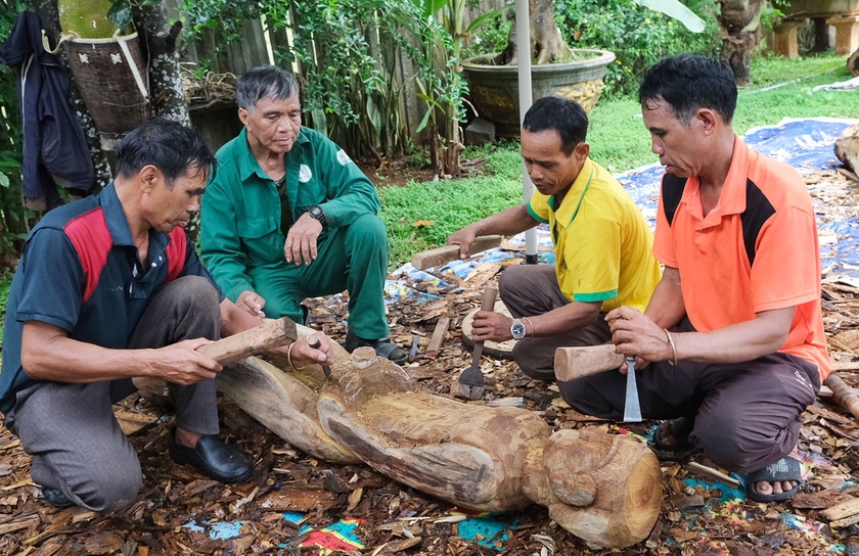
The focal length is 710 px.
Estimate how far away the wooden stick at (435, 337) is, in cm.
399.6
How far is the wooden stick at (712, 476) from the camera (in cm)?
261.9
